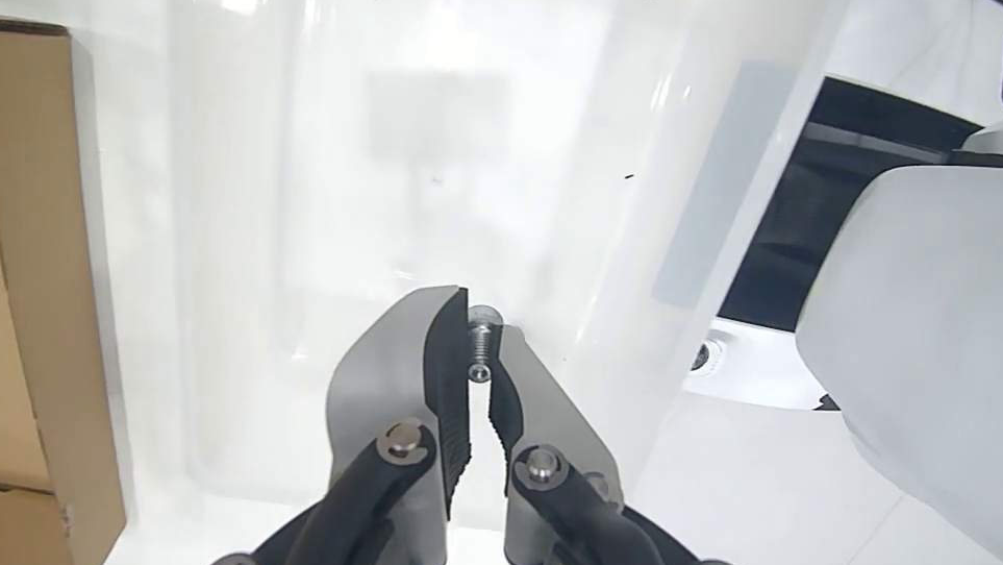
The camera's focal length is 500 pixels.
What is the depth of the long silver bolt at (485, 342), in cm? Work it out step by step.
Physical size ≈ 2.1 cm
Endpoints: (485, 305), (485, 382)
Apparent size = 382 − 305 = 77 px
Depth = focal length × physical size / apparent size = 500 × 2.1 / 77 = 13.6 cm
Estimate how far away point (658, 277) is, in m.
0.282
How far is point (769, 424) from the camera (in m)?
1.173
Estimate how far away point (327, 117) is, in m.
0.239
